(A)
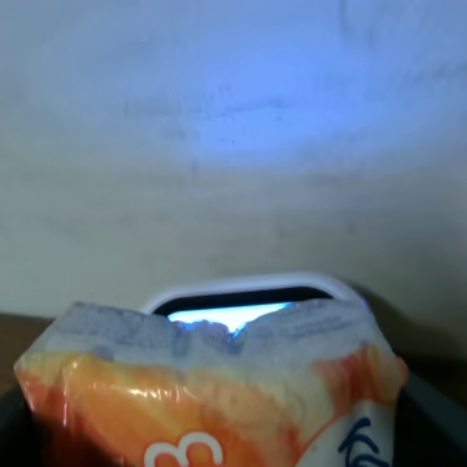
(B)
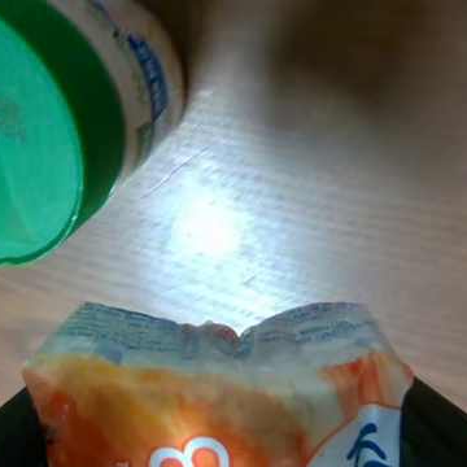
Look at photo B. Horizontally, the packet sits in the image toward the left.
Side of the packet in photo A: left.
